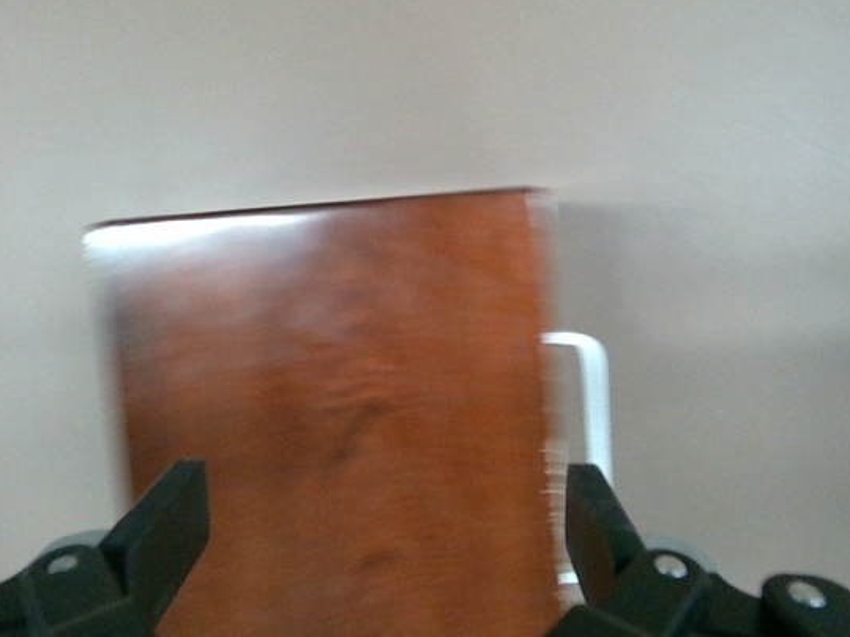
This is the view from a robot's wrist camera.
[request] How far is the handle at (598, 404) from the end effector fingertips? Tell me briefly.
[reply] That's about 42 cm.
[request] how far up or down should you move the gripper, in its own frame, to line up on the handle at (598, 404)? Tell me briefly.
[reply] You'd move 9 cm down.
